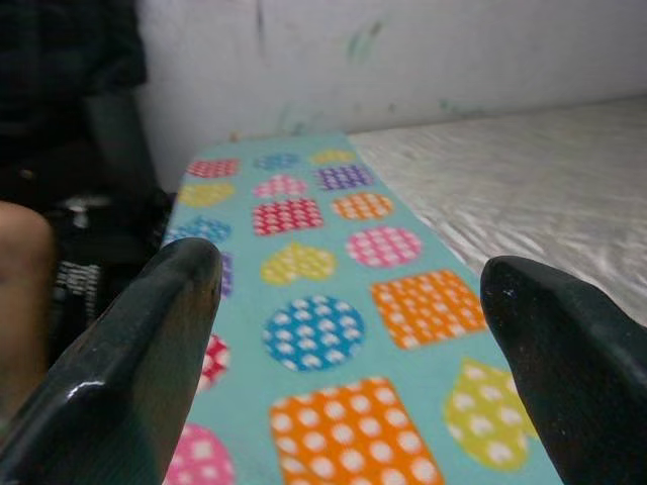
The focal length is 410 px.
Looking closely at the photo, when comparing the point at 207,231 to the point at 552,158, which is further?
the point at 552,158

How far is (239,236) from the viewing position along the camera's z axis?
0.777 meters

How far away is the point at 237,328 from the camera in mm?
554

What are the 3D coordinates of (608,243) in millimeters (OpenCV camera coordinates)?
(456, 2, 666)

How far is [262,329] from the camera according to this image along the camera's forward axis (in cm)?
54.9

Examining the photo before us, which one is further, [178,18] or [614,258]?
[178,18]

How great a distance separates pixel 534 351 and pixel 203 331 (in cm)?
6.8

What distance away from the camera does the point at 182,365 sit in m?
0.077

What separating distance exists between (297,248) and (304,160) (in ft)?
1.519

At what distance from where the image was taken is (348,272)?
651mm

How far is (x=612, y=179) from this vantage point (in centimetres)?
88.6

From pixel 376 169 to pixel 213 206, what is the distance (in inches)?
16.36

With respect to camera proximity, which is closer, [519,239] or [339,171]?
[519,239]

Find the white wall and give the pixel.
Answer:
[403,51]

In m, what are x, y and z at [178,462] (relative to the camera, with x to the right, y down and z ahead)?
(-0.139, 0.209, 0.389)

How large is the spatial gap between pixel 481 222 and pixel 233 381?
0.523 meters

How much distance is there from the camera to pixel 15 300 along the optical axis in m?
0.794

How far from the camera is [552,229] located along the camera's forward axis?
28.17 inches
